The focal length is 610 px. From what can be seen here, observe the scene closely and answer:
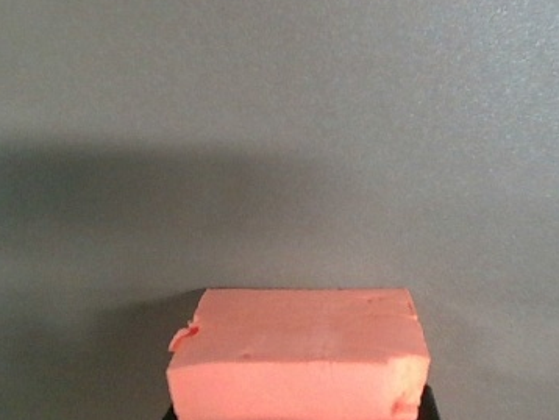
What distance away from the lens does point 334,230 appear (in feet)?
0.61

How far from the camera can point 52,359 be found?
206mm

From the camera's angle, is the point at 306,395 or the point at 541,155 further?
the point at 541,155

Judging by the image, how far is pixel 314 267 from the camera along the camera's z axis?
19.0cm

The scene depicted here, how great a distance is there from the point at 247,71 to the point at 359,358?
0.308 ft

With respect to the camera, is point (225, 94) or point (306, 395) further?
point (225, 94)

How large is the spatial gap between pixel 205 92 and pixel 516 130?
0.10 meters

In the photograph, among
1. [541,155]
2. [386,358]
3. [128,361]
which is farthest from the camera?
[128,361]

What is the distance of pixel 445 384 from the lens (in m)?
0.19

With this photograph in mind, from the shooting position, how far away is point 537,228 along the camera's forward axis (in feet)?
0.59

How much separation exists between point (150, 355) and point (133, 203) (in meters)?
0.05

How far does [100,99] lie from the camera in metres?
0.19

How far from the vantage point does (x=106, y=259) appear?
19.8 centimetres

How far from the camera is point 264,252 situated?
19.1 centimetres

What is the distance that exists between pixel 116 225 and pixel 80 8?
0.07 metres

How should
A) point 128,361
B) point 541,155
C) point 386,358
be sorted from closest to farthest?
point 386,358 < point 541,155 < point 128,361

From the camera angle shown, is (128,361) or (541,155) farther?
(128,361)

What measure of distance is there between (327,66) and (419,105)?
3.0cm

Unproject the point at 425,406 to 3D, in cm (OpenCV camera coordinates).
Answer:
(3.5, 4.7, 14.2)

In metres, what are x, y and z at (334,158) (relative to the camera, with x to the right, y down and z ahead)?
(0.017, -0.016, 0.183)

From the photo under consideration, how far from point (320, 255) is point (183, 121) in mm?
59

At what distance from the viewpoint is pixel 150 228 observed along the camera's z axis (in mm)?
194

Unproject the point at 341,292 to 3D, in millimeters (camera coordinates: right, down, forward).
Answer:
(19, 25, 186)
